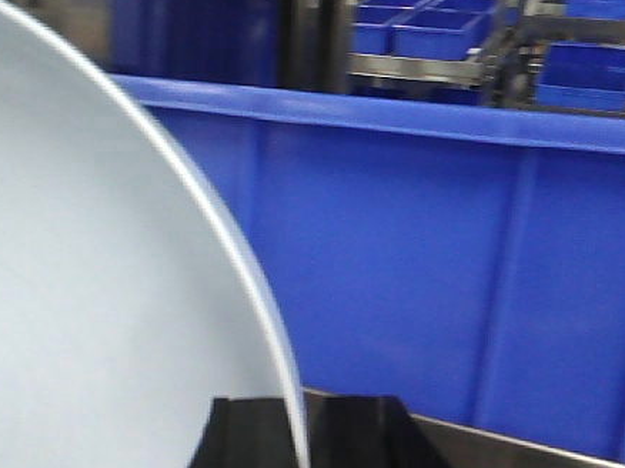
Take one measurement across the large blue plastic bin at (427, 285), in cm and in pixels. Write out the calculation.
Actual size ≈ 15.7 cm
Opposite edges: (417, 411), (442, 105)
Size in pixels = √((442 - 417)² + (411 - 105)²) = 307 px
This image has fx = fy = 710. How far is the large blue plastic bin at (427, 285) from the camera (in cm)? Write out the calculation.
Depth = focal length · actual size / size in pixels = 710 · 15.7 / 307 = 36.3 cm
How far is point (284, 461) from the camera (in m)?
0.097
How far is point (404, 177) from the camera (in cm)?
33.9
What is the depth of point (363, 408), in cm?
10.8
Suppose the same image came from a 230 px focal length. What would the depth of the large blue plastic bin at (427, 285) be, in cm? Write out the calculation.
Depth = focal length · actual size / size in pixels = 230 · 15.7 / 307 = 11.8 cm
